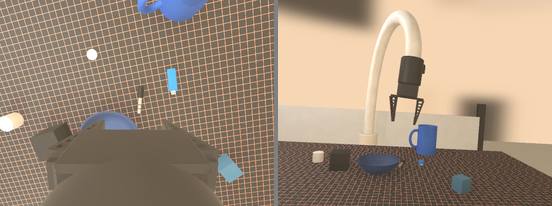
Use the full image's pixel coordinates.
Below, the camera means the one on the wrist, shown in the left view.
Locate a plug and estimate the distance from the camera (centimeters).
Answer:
(139,98), 28.6 centimeters

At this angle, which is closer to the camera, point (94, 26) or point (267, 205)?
point (94, 26)

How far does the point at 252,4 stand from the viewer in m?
0.253

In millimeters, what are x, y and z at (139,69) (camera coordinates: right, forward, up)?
(4, 284, 59)

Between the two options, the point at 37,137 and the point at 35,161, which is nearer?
the point at 37,137

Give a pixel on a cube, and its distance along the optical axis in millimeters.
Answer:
[228, 168], 282 millimeters

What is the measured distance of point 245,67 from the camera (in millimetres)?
273

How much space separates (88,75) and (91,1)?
0.394ft

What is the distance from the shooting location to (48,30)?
0.279 m

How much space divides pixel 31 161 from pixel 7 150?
0.179ft

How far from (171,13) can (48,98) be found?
25.9 cm

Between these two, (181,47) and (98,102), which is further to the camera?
(98,102)

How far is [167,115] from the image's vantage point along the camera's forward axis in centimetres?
29.9

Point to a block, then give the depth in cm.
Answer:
(49,139), 27.2 cm

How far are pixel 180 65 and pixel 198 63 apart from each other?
3.0cm

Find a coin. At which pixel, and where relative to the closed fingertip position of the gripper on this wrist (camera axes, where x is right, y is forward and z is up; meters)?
[92,54], offset (-0.074, 0.110, 0.110)

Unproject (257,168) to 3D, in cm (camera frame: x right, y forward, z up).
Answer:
(23.3, 31.1, -12.7)

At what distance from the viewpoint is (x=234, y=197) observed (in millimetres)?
327

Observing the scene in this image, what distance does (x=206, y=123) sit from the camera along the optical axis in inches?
11.73

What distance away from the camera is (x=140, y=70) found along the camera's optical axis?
11.18 inches

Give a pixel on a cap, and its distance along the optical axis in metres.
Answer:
[11,121], 0.290 metres

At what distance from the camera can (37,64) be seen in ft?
0.959
